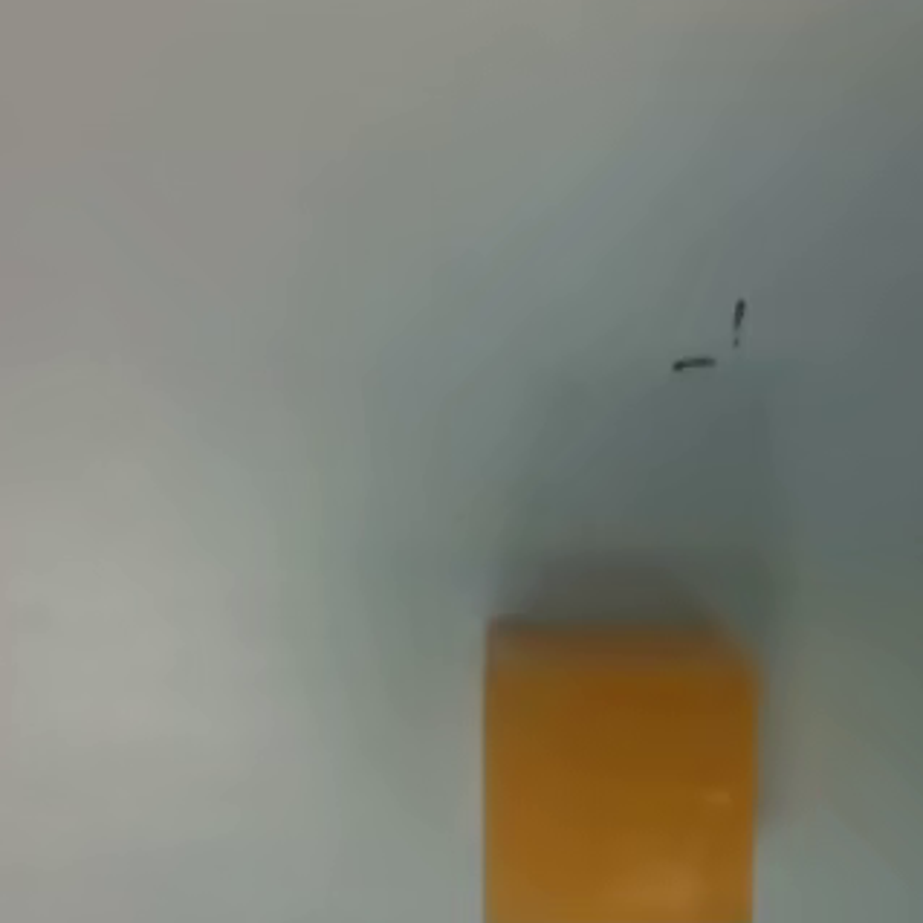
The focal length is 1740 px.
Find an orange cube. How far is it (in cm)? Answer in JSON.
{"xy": [614, 779], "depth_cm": 24.8}
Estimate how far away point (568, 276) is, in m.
0.280
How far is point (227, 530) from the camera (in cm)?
28.2
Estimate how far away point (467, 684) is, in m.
0.287
